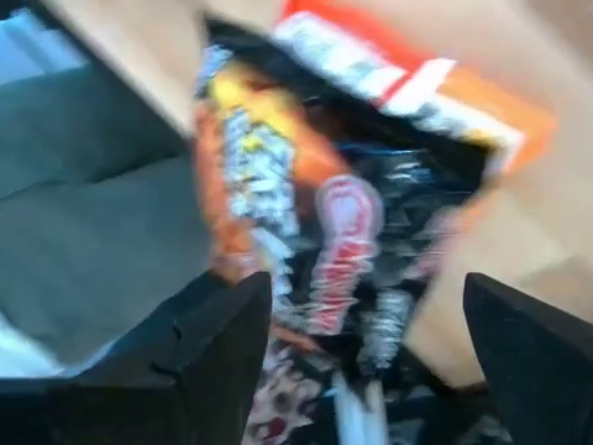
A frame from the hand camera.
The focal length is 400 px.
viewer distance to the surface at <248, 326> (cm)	8.8
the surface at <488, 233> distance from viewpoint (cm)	17.7
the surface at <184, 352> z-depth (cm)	6.6
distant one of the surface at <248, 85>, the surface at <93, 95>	surface at <93, 95>
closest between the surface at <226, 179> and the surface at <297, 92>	surface at <297, 92>
